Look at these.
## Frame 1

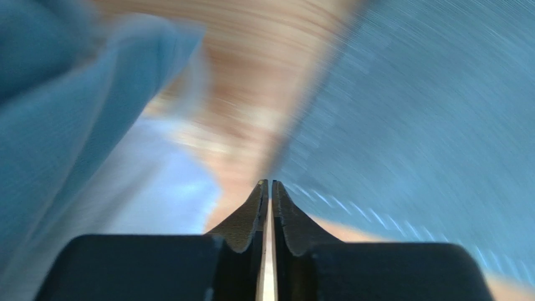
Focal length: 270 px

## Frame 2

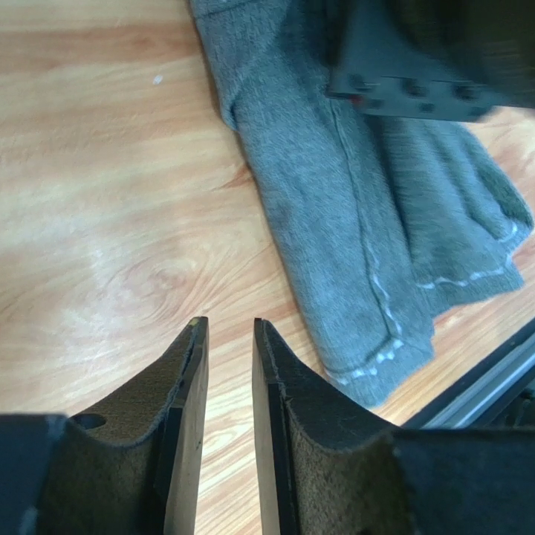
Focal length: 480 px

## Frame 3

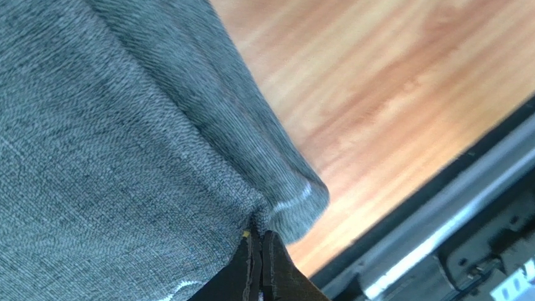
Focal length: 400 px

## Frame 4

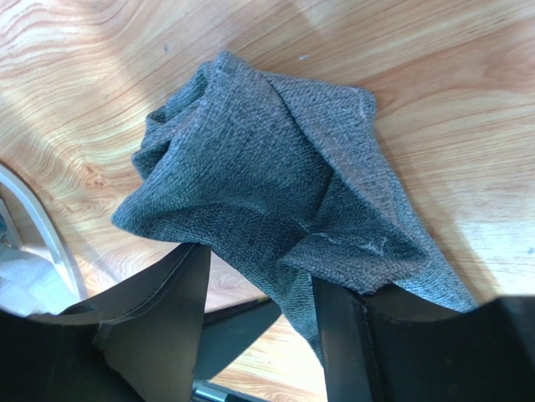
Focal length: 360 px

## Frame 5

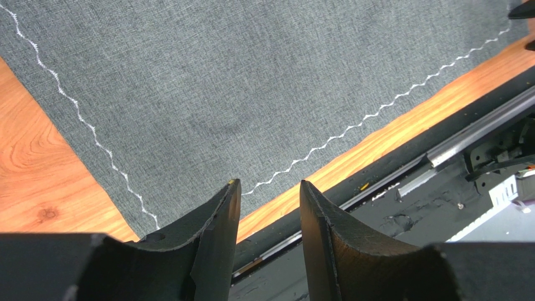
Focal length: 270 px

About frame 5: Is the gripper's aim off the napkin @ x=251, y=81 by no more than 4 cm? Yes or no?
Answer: yes
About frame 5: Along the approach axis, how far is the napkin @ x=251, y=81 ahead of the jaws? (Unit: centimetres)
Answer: Something like 13.0 cm.
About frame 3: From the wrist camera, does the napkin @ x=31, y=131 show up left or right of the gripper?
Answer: Left, I think.
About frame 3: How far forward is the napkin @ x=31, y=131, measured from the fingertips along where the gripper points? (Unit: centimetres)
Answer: 1.5 cm or so.
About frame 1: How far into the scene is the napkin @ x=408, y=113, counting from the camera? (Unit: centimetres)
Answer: The napkin @ x=408, y=113 sits about 22.7 cm away.
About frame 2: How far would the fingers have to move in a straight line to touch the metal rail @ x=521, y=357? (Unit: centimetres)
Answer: Close to 42.0 cm.
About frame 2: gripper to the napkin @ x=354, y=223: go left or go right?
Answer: I'd say right.
